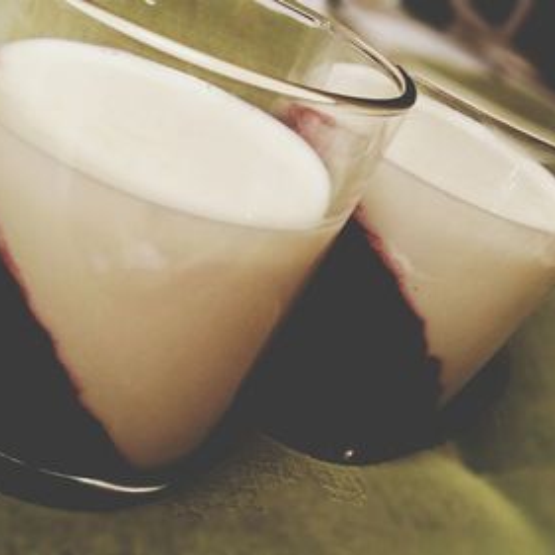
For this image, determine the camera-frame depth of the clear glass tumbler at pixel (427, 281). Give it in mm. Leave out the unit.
319
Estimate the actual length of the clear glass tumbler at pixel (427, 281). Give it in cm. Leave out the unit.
8.3
